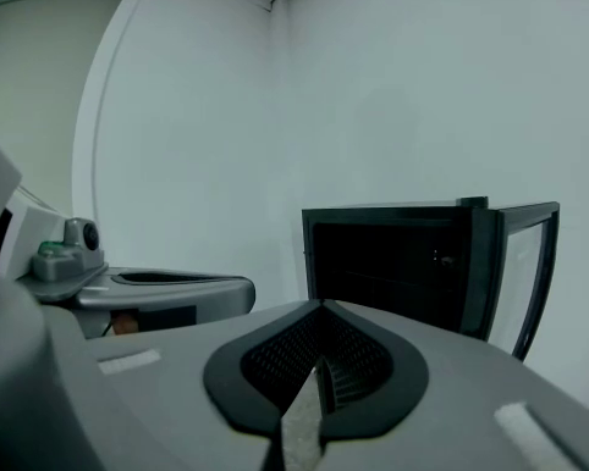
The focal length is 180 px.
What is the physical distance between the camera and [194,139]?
2.666 ft

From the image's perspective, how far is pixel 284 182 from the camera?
3.671ft

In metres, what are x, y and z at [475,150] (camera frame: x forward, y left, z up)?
(0.387, -0.583, 0.271)

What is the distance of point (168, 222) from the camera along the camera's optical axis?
788 millimetres

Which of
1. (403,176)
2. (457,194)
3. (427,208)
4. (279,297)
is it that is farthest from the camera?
(279,297)

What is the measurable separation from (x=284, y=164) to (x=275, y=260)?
600 millimetres

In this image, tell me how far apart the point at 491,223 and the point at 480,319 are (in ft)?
0.454

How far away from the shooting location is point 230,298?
11.4 cm

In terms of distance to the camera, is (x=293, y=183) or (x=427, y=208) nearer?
(x=427, y=208)

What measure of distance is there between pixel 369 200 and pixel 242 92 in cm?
96.8

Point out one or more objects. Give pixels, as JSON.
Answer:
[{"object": "fridge", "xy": [400, 261]}]

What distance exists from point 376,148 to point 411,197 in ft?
0.823

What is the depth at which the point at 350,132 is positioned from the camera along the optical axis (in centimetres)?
73.5

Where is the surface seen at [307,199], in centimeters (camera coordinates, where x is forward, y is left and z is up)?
(100.9, -6.9, 20.0)

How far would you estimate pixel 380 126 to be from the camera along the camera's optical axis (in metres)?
0.624

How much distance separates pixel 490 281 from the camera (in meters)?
0.158

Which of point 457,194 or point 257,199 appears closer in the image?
point 457,194

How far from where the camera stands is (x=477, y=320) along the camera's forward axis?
6.93 inches
